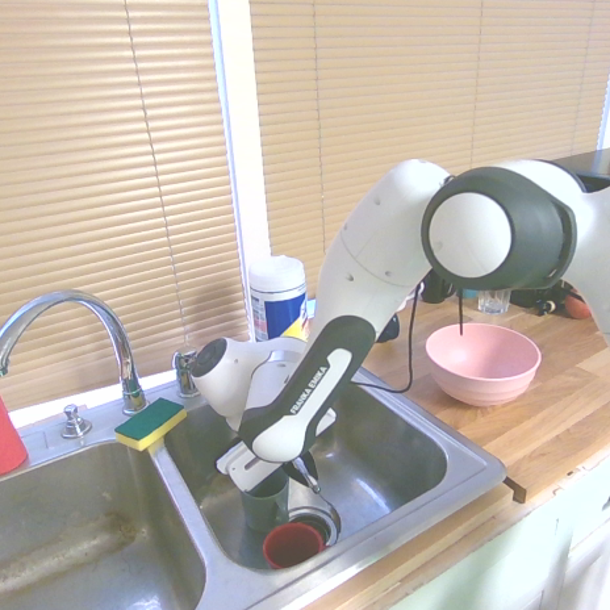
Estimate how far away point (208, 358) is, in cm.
74.1
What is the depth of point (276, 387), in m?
0.684
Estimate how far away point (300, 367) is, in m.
0.595
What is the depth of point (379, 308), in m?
0.567
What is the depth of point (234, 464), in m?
0.818
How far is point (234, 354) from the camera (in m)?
0.726
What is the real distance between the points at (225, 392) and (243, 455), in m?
0.148
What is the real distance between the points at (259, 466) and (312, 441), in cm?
22.3
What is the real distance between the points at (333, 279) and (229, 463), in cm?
40.3
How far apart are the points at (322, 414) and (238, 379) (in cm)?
15.8
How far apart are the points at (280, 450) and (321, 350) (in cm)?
16.2
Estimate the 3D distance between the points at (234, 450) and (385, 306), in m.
0.401
